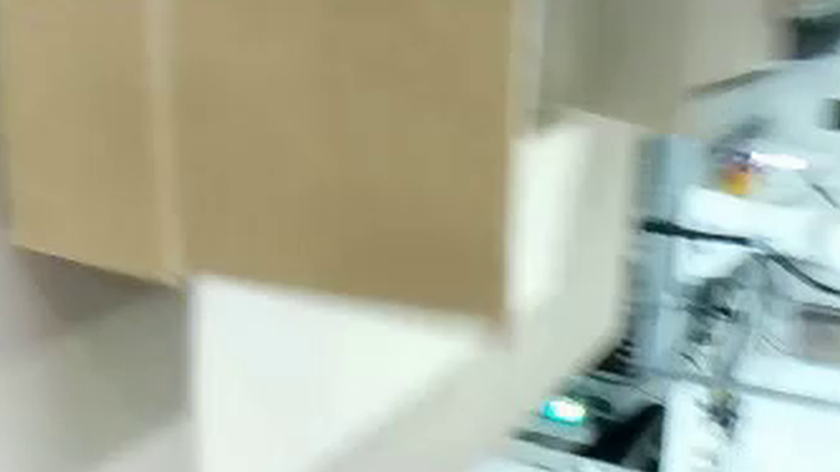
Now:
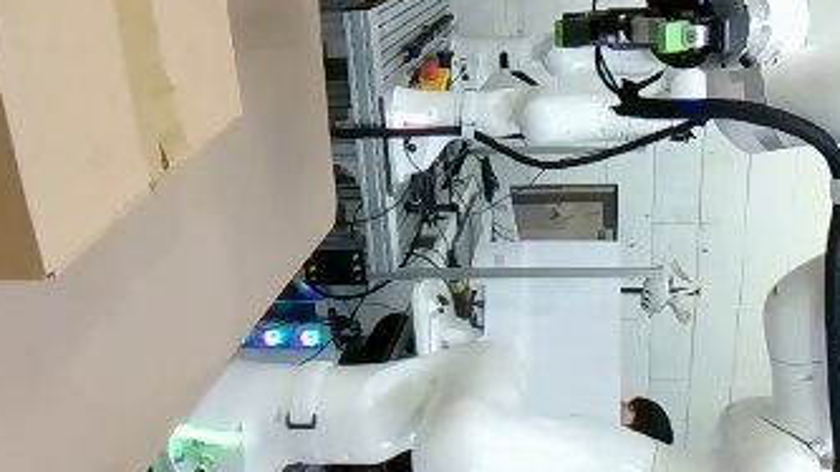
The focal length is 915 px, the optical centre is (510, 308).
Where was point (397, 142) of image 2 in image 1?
[684, 241]
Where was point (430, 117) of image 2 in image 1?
[723, 224]
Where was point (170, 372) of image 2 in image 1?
out of view
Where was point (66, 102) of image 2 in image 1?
hidden
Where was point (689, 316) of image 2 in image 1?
out of view
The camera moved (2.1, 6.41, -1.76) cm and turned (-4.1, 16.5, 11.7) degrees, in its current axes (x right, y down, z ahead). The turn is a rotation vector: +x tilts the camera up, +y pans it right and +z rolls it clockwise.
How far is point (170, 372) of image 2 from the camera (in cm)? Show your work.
Same point in image 1: out of view, so can't triangulate
Depth ≈ 70.1 cm
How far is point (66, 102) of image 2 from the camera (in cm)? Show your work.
Same point in image 1: hidden, so can't triangulate
Depth ≈ 38.0 cm
